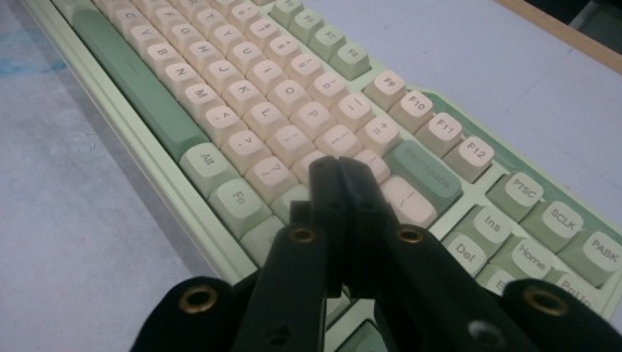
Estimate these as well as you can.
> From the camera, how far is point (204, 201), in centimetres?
It's about 13.7 centimetres away.
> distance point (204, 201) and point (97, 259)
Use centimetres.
About 5.3 centimetres apart.
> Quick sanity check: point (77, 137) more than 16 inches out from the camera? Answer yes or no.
no
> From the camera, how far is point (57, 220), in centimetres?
I'd estimate 14.3 centimetres.
